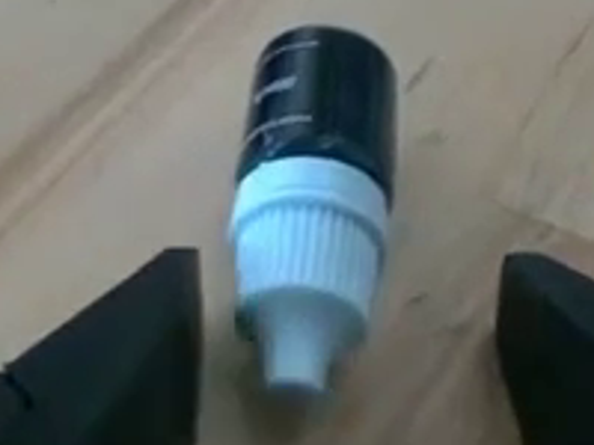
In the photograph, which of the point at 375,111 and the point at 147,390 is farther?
the point at 375,111

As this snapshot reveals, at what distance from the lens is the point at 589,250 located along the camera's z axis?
0.12m

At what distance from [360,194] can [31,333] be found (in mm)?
41

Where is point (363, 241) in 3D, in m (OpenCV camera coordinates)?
(0.007, 0.002, 0.106)

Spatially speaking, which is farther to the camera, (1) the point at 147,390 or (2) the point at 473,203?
(2) the point at 473,203

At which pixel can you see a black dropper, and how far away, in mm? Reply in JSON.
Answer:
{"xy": [316, 179], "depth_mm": 106}

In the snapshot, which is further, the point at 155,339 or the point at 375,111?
the point at 375,111

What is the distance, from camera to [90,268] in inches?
4.62

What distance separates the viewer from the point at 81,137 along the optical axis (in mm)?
130

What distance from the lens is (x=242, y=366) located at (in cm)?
10.9

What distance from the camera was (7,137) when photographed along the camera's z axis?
0.13 meters

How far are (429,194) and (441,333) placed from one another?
20 mm

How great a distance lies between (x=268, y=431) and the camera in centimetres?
10.4

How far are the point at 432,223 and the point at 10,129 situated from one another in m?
0.06

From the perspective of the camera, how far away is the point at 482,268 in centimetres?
11.7

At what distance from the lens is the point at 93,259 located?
0.12 meters

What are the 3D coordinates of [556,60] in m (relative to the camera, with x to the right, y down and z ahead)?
(0.037, -0.024, 0.139)

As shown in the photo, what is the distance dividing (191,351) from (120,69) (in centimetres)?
5.6
